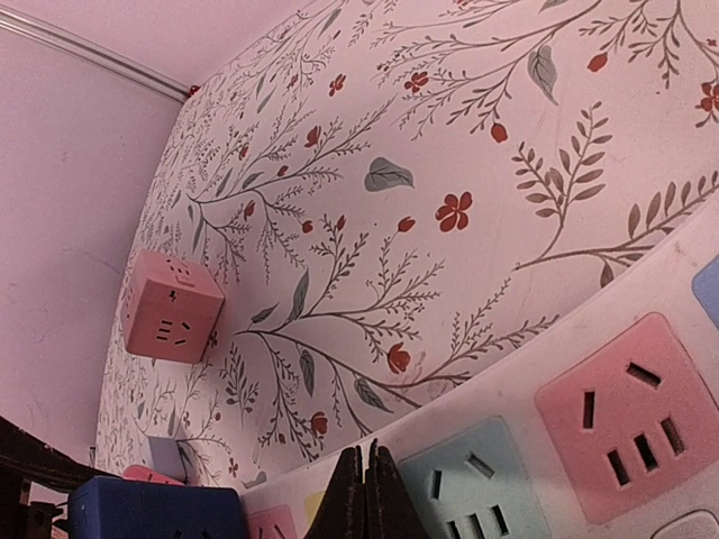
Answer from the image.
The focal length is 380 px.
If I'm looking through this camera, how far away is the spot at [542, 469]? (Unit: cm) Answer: about 6.9cm
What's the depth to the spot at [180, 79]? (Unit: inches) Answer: about 23.9in
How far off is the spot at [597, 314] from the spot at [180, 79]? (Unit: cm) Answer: about 75.5cm
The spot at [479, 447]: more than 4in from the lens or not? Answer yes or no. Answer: no
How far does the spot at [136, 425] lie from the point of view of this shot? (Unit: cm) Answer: about 36.0cm
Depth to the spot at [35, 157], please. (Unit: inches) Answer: about 18.9in
